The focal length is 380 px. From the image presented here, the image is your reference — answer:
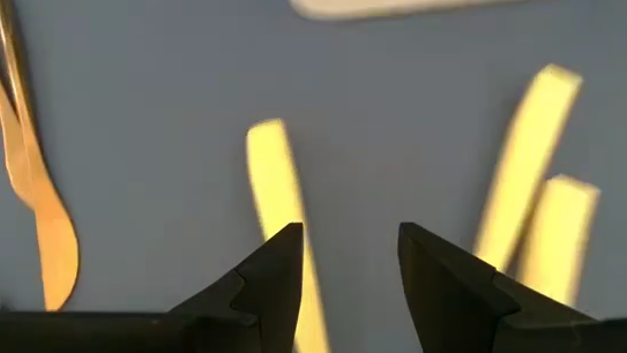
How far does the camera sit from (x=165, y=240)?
16.6cm

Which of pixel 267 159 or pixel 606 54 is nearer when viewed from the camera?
pixel 267 159

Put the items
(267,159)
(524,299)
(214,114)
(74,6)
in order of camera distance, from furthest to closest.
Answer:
(74,6) → (214,114) → (267,159) → (524,299)

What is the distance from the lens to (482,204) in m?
0.169

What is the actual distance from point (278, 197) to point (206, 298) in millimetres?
99

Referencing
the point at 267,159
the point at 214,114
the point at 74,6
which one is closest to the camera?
the point at 267,159

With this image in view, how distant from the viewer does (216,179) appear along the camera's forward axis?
0.176 m

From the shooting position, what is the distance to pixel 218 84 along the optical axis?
0.195 m

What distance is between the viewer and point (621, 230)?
0.164 metres

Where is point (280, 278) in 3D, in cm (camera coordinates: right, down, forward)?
(-0.6, 2.0, 7.2)

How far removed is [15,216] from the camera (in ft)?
0.565

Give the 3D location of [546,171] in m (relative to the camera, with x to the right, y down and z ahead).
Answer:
(0.110, -0.002, 0.174)

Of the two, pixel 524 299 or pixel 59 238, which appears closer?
pixel 524 299

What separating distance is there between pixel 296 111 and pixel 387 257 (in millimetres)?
83

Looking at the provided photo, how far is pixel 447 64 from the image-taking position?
196 mm

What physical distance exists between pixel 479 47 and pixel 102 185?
20.5cm

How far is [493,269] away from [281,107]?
0.136 meters

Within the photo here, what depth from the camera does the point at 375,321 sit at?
153 mm

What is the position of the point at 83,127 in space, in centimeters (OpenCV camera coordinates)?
(-11.6, -2.5, 18.7)

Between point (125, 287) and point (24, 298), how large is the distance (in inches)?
1.70

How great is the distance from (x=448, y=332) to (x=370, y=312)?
8.3cm

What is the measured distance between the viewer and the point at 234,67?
198 mm

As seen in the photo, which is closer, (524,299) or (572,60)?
(524,299)
